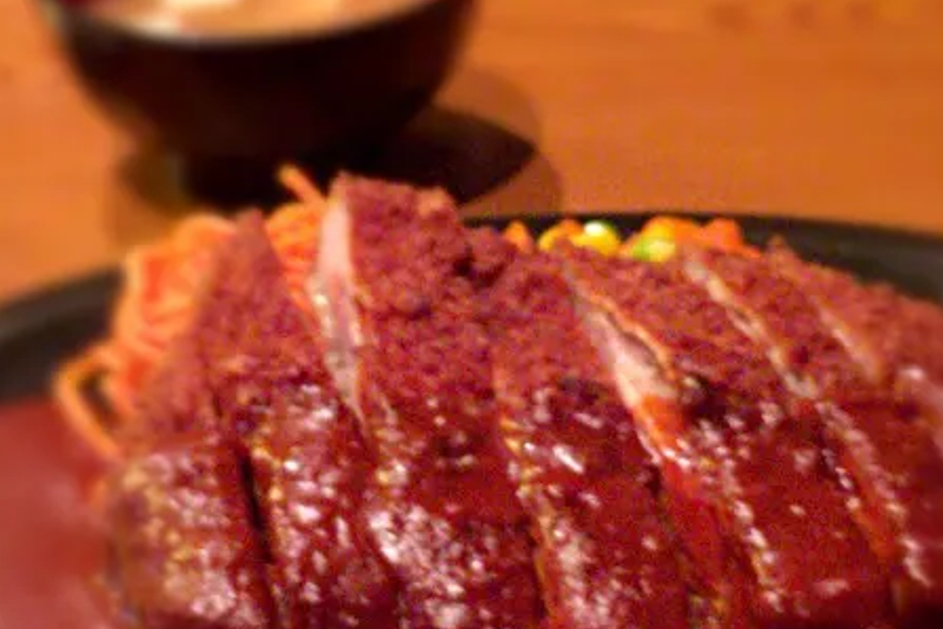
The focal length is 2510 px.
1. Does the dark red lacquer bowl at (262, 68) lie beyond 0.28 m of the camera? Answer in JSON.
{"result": true}
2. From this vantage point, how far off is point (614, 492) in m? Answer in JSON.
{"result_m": 0.323}
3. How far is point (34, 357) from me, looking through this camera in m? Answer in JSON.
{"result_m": 0.606}
